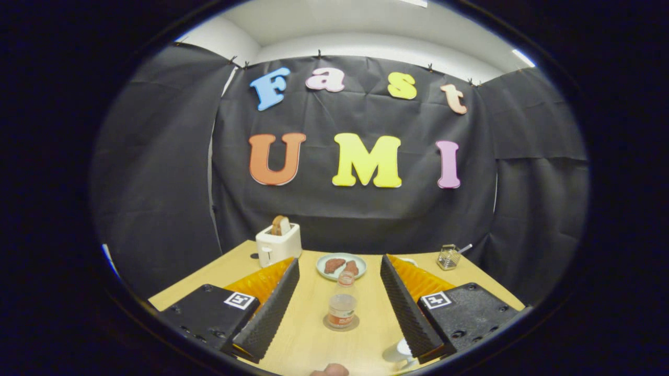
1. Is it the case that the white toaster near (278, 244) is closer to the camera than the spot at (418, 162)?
yes
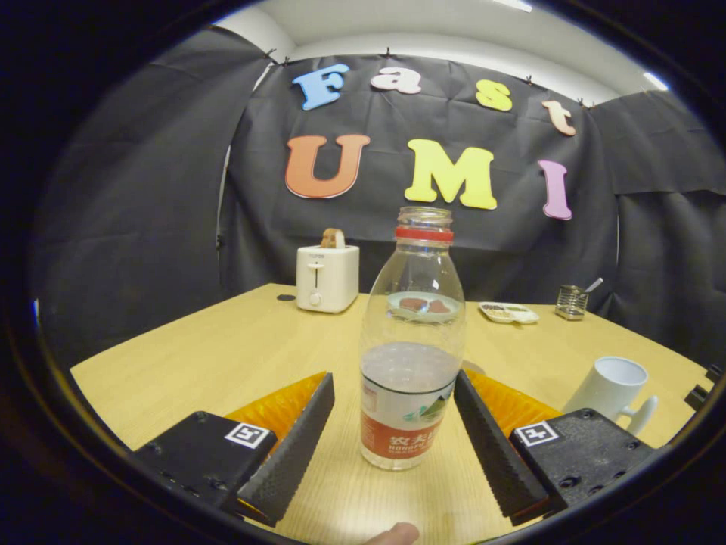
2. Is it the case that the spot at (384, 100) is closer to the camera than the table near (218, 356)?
no
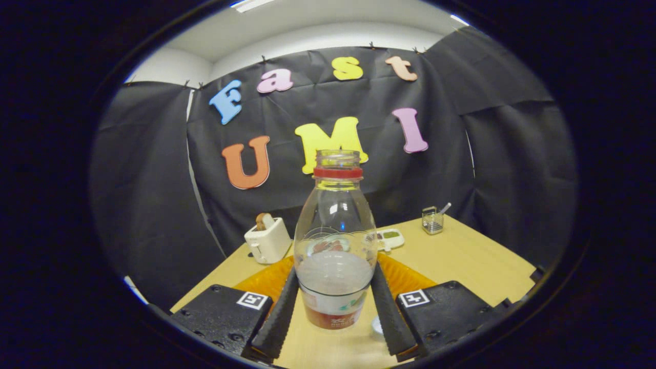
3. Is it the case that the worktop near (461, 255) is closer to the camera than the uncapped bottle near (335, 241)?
no
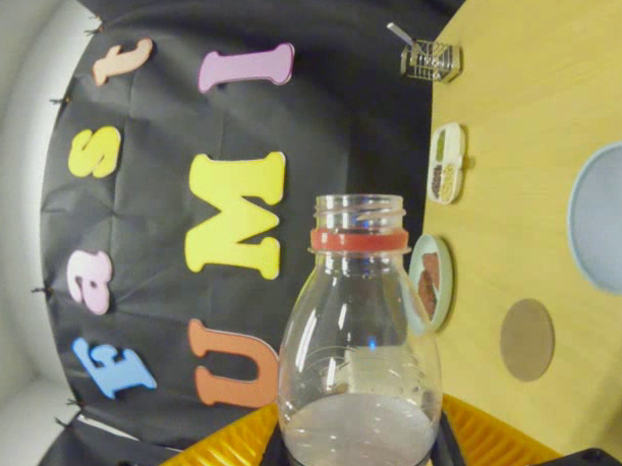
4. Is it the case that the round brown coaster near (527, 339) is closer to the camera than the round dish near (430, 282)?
yes
